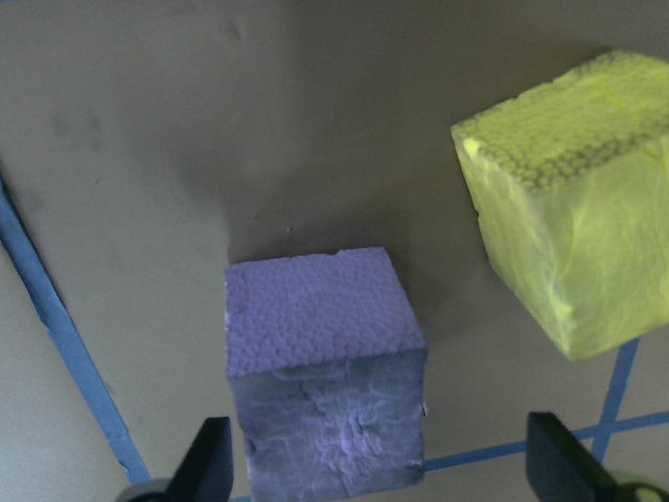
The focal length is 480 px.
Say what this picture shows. Two foam-like blocks, one purple and one yellow, sit on a grey surface marked with blue lines, with dark gripper tips at the bottom edge.
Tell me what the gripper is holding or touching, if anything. The gripper doesn't appear to be holding anything.
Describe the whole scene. A grey surface is crossed by strips of blue that look like tape. A purple block stands near the lower middle, and a yellow block with a bumpy top is at the right, partly cut off by the edge of the view. Dark gripper fingertips show at the bottom.
Along the optical axis, what's the offset from the purple block at (325,367) to pixel (49,274) (mm)? 37
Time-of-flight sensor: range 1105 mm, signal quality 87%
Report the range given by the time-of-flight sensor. 1105 mm
